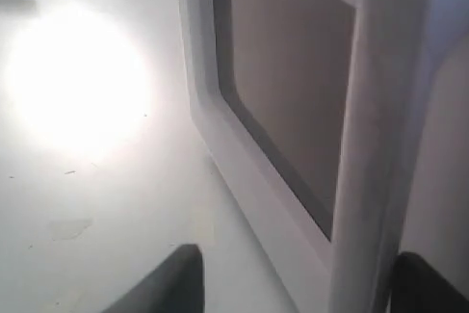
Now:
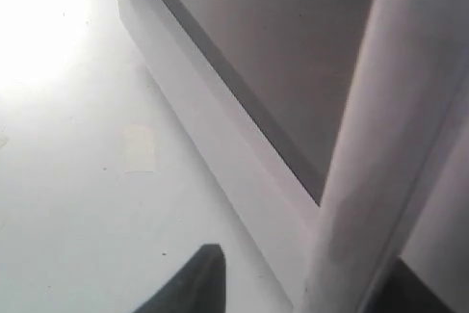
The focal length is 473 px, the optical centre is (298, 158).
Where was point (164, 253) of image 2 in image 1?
out of view
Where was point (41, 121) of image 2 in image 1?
[120, 205]
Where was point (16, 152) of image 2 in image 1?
[98, 231]
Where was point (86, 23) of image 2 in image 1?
[161, 121]
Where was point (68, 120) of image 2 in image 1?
[142, 203]
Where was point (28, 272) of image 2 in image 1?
out of view
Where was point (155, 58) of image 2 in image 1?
[216, 147]
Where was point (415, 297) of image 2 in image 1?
on the gripper
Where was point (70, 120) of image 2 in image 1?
[144, 203]
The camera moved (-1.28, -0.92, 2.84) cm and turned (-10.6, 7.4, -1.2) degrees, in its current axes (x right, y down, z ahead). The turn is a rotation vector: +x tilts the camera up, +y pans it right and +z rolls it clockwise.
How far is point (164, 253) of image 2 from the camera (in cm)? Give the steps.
Same point in image 1: out of view, so can't triangulate
Estimated depth ≈ 26.8 cm
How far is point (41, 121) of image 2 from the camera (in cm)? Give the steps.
Same point in image 1: (120, 205)
Lens distortion: small
Without the rotation = (120, 205) rotated by (10.6, -7.4, 1.2) degrees = (46, 113)
Disparity in y = 113 − 121 = -8 px, too small to triangulate
Estimated depth ≈ 32.9 cm
